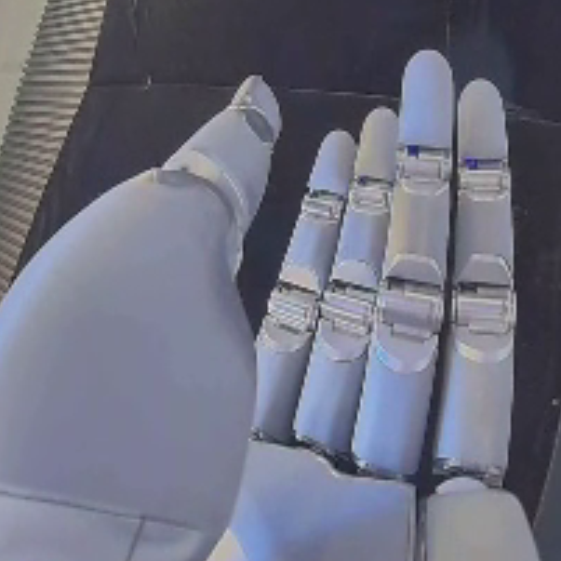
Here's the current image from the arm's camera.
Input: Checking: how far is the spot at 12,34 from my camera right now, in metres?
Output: Approximately 1.114 m.
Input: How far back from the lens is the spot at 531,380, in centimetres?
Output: 59.2 cm or so.
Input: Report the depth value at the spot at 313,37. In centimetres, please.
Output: It's about 76.0 cm away.
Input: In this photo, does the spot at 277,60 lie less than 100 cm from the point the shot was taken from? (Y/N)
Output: Y.
